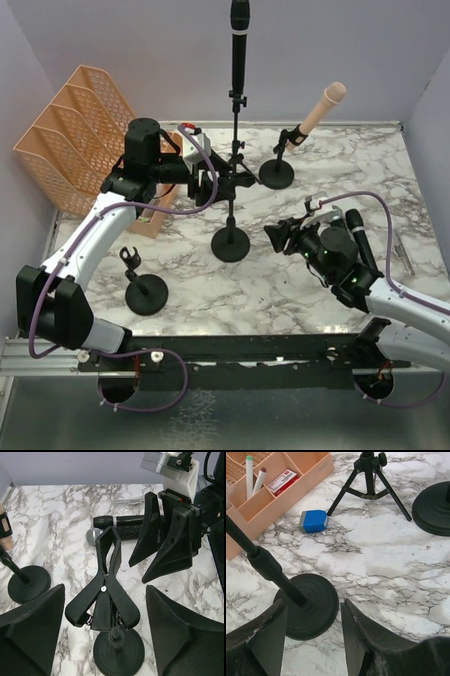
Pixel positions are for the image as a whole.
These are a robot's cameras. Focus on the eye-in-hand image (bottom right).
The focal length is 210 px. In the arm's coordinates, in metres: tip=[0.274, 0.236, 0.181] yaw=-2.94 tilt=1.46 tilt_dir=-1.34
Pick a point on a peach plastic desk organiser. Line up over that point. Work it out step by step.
Peach plastic desk organiser: at (282, 508)
Where the gripper would land: (353, 655)
Gap right in the image ≈ -0.123 m
Gap up in the image ≈ 0.313 m
Image right, in the arm's axes = (cos(yaw), sin(yaw)) = (cos(-2.94), sin(-2.94)) = (-0.980, -0.200)
Image up, in the arm's axes = (-sin(yaw), cos(yaw)) = (0.200, -0.980)
Move = gap right · image right + gap up · image up = -0.123 · (-0.980, -0.200) + 0.313 · (0.200, -0.980) = (0.183, -0.282) m
New position = tip + move = (0.274, 0.236) + (0.183, -0.282) = (0.457, -0.046) m
Distance to move = √(0.183² + (-0.282)²) = 0.336 m
Lined up before moving (within 0.02 m)? 0.336 ≥ 0.02, so no
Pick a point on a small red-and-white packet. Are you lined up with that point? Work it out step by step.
Small red-and-white packet: at (282, 482)
Where the gripper would land: (353, 655)
Gap right in the image ≈ -0.114 m
Gap up in the image ≈ 0.363 m
Image right, in the arm's axes = (cos(yaw), sin(yaw)) = (cos(-2.94), sin(-2.94)) = (-0.980, -0.200)
Image up, in the arm's axes = (-sin(yaw), cos(yaw)) = (0.200, -0.980)
Move = gap right · image right + gap up · image up = -0.114 · (-0.980, -0.200) + 0.363 · (0.200, -0.980) = (0.184, -0.333) m
New position = tip + move = (0.274, 0.236) + (0.184, -0.333) = (0.458, -0.097) m
Distance to move = √(0.184² + (-0.333)²) = 0.380 m
Lined up (within 0.02 m)? 0.380 ≥ 0.02, so no
